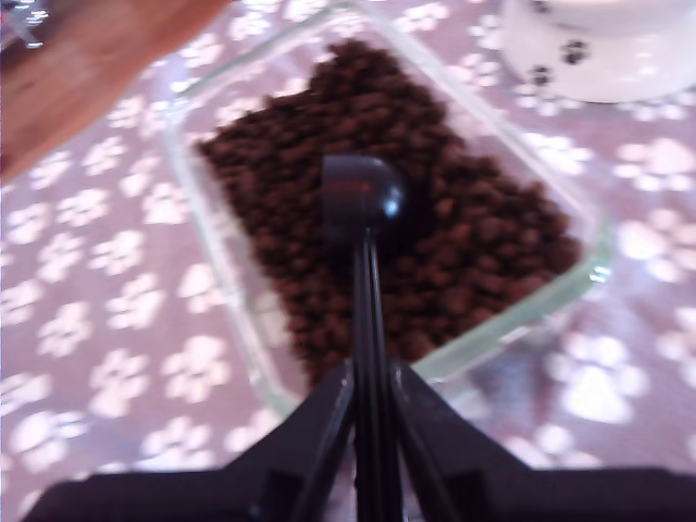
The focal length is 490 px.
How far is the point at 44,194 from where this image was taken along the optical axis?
0.362 meters

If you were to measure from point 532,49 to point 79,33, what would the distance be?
0.423 m

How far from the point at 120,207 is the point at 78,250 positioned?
38mm

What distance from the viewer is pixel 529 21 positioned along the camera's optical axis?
0.988 feet

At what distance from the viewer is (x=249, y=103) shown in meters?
0.344

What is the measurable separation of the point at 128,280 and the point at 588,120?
26.4cm

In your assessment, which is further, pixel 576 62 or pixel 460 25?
pixel 460 25

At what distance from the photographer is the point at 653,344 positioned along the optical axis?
182mm

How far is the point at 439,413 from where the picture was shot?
9.8cm

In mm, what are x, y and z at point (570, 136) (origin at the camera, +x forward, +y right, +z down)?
(244, 106, -64)

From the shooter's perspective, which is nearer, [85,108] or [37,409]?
[37,409]

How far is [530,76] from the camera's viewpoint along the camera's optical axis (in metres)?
0.277

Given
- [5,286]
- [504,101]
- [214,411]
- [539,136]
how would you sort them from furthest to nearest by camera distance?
[5,286] > [504,101] > [539,136] > [214,411]

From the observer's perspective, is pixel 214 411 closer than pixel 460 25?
Yes

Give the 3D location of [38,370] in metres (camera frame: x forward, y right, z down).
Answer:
(0.269, -0.173, 0.056)

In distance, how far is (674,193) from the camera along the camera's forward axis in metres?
0.212

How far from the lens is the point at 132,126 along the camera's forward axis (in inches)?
14.91

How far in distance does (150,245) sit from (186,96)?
13.6 centimetres

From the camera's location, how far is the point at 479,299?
183 millimetres

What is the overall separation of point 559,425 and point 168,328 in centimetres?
19.2

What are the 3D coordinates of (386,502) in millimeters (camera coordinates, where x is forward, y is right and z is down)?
(94, 6, 45)

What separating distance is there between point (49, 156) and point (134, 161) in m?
0.097

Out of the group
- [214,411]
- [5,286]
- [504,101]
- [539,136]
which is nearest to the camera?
[214,411]
